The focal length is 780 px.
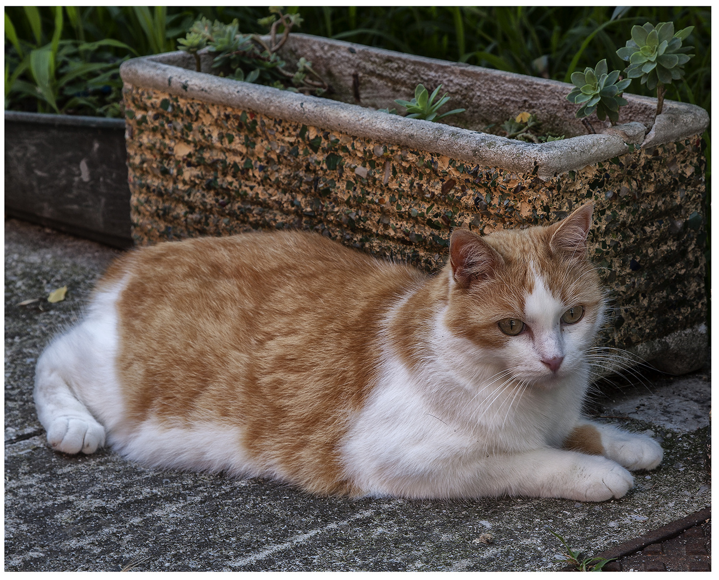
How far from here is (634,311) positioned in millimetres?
2527

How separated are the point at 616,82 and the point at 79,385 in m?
2.00

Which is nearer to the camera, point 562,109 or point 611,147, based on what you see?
point 611,147

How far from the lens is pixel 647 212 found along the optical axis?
242cm

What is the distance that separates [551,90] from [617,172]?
69cm

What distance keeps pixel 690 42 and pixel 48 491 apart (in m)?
3.35

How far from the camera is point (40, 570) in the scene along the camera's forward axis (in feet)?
6.47

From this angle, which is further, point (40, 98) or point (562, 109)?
point (40, 98)

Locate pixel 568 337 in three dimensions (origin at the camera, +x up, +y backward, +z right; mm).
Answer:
(-117, -1928, 514)

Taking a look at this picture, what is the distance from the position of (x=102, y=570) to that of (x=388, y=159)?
1.43 m

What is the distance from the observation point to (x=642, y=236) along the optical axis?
8.02 ft

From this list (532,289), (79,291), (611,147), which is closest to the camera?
(532,289)

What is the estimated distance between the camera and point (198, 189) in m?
3.13

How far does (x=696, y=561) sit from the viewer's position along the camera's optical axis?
184 centimetres

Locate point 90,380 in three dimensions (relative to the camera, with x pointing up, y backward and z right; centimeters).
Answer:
(-30, -261, -90)

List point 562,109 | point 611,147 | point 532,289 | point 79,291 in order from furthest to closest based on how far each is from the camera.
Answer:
point 79,291, point 562,109, point 611,147, point 532,289

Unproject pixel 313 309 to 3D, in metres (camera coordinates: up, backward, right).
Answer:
(-0.06, -2.36, -0.14)

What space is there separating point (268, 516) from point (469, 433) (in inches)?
23.6

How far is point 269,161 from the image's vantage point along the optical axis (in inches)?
112

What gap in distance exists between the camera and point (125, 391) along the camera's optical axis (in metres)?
2.51

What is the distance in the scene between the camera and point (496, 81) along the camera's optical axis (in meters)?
3.04

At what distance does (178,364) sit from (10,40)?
9.54 feet
